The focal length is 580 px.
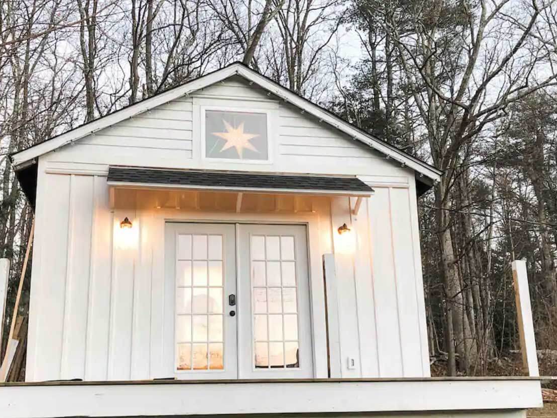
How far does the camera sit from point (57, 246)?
6086 mm

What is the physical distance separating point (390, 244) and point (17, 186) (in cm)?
1094

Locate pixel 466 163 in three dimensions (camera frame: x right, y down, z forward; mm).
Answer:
(4848, -1183, 15002)

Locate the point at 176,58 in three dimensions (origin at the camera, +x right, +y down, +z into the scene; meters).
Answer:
(-3.00, -4.41, 17.01)

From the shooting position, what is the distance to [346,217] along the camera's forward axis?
6.80 metres

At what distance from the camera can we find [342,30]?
18.9m

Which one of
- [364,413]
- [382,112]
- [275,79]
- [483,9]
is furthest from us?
[275,79]

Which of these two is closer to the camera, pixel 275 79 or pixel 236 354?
pixel 236 354

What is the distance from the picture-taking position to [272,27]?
19234 mm

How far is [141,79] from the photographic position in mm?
17513

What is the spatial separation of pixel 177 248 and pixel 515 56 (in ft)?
28.5

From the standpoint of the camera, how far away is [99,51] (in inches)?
657

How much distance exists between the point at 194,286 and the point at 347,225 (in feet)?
6.20

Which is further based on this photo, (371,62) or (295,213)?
(371,62)

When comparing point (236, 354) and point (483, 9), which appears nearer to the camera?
point (236, 354)

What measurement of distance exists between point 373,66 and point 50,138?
13.0m

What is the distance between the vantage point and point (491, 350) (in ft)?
44.4

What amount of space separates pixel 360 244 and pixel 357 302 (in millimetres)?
681

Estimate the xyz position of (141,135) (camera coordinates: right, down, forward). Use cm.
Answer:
(-156, -84, 660)

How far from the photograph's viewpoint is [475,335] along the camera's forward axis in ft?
44.1

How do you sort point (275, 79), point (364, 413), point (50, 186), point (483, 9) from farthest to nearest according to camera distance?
1. point (275, 79)
2. point (483, 9)
3. point (50, 186)
4. point (364, 413)

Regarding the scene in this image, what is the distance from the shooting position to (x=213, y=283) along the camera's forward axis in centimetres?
648

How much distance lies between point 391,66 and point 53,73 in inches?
370
